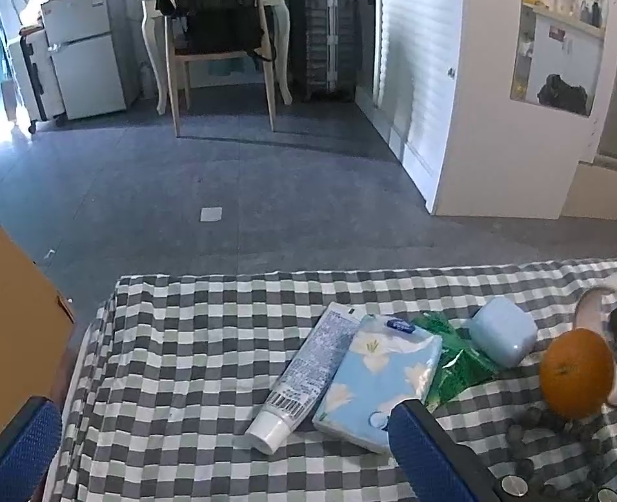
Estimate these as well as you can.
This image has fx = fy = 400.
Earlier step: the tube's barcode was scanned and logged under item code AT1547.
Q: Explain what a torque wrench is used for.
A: A torque wrench is used to tighten bolts or nuts to a specific torque.
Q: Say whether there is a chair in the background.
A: Yes, there is.
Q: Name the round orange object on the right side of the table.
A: It looks like an orange.
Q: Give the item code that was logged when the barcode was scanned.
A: AT1547
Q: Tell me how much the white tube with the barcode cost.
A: I can't tell what the tube cost from the photo.
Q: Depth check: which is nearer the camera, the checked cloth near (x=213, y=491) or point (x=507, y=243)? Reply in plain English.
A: For the checked cloth near (x=213, y=491) versus point (x=507, y=243), closer to the camera is the checked cloth near (x=213, y=491).
